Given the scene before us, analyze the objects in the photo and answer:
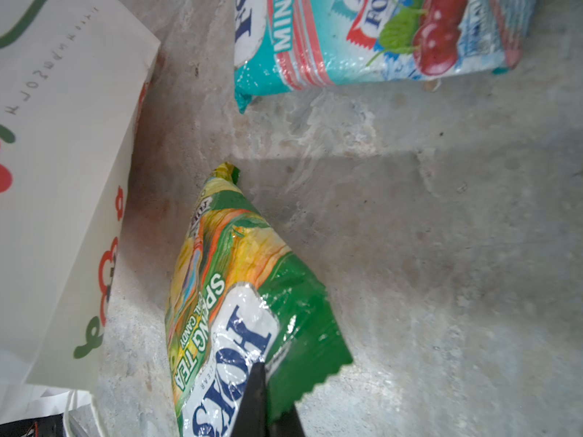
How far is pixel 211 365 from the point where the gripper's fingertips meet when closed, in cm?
3.0

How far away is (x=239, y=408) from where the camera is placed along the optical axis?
63mm

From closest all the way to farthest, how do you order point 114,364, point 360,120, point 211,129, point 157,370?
point 360,120 < point 211,129 < point 157,370 < point 114,364

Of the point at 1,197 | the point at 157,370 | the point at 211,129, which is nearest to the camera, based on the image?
the point at 1,197

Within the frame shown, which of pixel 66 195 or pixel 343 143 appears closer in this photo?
pixel 66 195

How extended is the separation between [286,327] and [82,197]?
0.119m

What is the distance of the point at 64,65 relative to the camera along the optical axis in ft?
0.449

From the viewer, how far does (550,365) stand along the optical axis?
4.62 inches

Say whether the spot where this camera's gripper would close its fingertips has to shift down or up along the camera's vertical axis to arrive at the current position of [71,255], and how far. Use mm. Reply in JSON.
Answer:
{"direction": "up", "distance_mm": 41}

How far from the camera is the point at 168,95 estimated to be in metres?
0.228

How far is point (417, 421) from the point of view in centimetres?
13.6

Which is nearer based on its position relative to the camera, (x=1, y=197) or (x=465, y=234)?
(x=1, y=197)

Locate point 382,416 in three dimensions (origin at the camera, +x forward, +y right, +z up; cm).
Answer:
(14.2, 5.2, -10.8)

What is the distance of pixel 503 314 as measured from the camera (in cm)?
12.4

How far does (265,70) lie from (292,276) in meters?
0.112

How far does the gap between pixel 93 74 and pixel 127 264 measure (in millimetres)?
182

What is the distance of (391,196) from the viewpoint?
0.476 ft

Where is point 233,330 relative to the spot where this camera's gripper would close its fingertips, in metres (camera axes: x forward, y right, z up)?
(0.013, -0.014, 0.010)

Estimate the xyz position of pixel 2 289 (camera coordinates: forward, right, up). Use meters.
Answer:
(0.081, -0.112, -0.025)

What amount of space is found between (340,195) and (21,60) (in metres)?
0.186

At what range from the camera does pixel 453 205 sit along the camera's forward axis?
0.134 m

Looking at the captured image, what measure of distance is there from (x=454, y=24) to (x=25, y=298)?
8.33 inches

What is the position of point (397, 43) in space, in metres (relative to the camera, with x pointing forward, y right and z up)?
(0.127, 0.048, 0.076)

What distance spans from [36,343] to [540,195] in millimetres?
219

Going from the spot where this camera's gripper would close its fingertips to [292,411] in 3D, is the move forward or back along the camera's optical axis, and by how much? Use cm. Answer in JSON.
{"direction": "back", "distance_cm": 2.7}

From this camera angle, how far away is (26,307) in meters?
0.084
